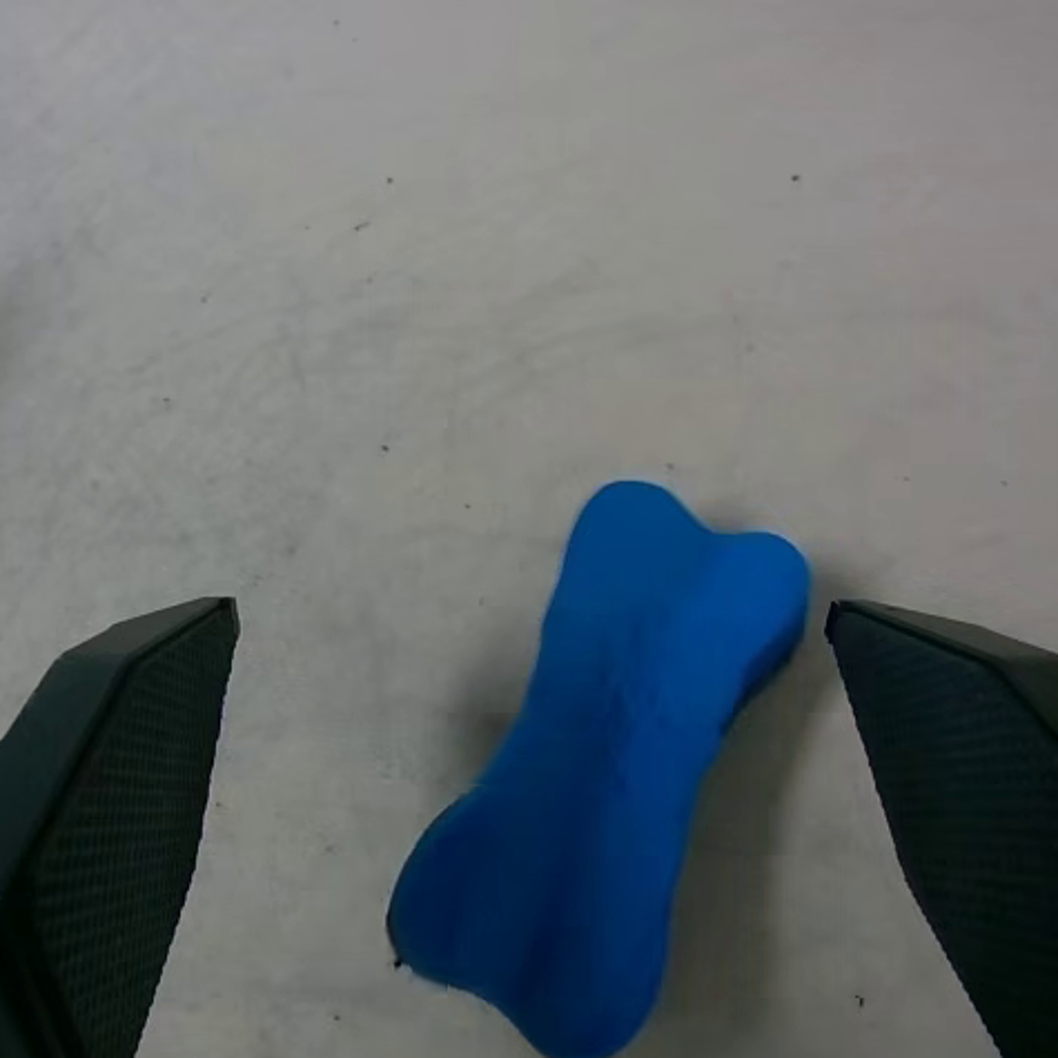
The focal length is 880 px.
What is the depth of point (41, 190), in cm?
21.7
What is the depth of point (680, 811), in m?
0.103
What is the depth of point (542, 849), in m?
0.100
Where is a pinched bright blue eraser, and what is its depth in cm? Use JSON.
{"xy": [533, 892], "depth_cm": 9.8}
